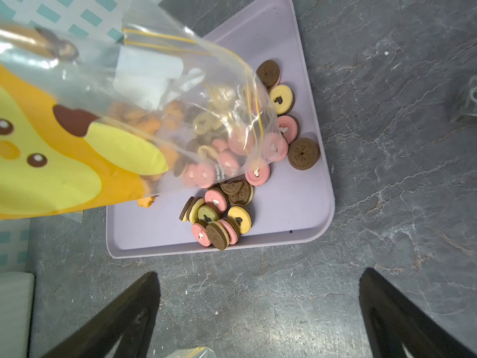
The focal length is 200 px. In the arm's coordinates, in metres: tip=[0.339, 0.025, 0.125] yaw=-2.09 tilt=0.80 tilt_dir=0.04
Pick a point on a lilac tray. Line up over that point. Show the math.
Lilac tray: at (292, 208)
Going straight down, the gripper lands at: (314, 250)
Gap right in the image ~ -0.020 m
Gap up in the image ~ 0.038 m
Image right, in the arm's axes = (cos(yaw), sin(yaw)) = (cos(-2.09), sin(-2.09)) = (-0.496, -0.868)
Image up, in the arm's axes = (-sin(yaw), cos(yaw)) = (0.868, -0.496)
Move = gap right * image right + gap up * image up = -0.020 * (-0.496, -0.868) + 0.038 * (0.868, -0.496) = (0.043, -0.001) m
Goal = tip + move = (0.339, 0.025) + (0.043, -0.001) = (0.382, 0.024) m
Distance to move = sqrt(0.043**2 + (-0.001)**2) = 0.043 m
Lined up before moving (within 0.02 m)? 0.043 >= 0.02, so no
